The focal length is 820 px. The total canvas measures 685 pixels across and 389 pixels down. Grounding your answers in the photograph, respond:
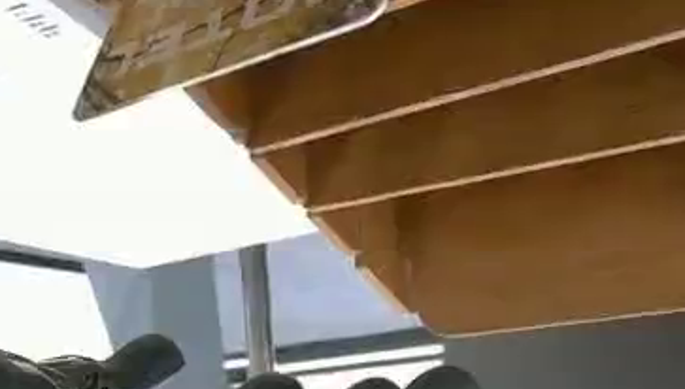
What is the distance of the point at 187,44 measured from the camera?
0.122 m

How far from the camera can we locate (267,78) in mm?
191

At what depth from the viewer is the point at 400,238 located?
247mm

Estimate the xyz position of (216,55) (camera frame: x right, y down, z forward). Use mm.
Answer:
(-18, -20, 116)

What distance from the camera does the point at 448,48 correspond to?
17.0 centimetres

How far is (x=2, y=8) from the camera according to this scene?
0.253 m

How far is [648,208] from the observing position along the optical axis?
0.220 m

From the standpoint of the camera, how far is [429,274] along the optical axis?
0.794 ft

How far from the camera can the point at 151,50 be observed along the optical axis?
127mm

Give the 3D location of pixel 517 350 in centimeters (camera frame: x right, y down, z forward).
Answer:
(6.7, 6.1, 32.3)

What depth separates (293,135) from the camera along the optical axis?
7.20 inches
